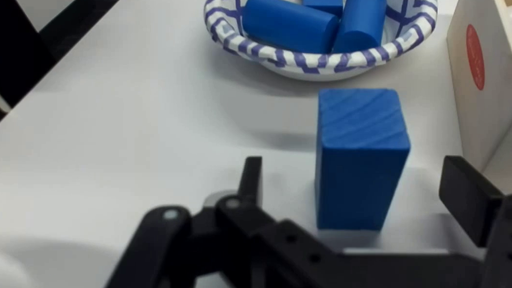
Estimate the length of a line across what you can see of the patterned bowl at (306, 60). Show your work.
Actual size ≈ 14.2 cm
Opposite edges: (203, 18), (435, 18)
Size in pixels = 435 - 203 = 232 px
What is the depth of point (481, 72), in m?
0.182
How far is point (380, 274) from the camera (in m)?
0.086
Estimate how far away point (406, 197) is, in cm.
17.7
